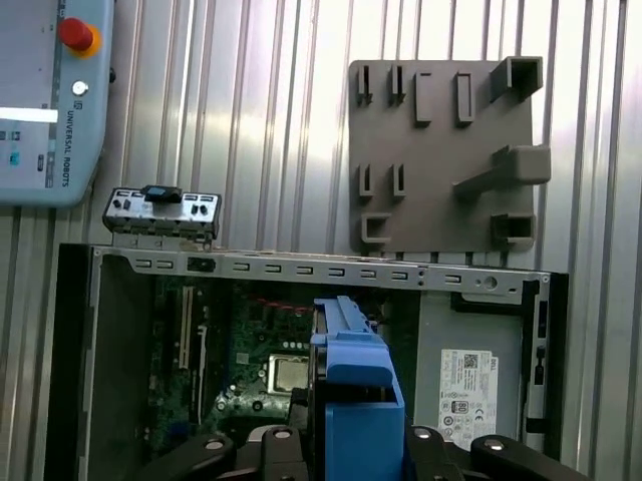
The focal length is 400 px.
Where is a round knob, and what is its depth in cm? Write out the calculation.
Pixel: (74, 34)
Edges: (65, 45), (85, 24)
Size in the image = sqrt((85 - 65)^2 + (45 - 24)^2) = 29 px
True size: about 2.9 cm
Depth = focal length * true size / size in the image = 400 * 2.9 / 29 = 40.0 cm
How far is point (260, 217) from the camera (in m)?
0.449
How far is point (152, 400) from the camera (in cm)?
42.5
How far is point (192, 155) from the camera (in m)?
0.449
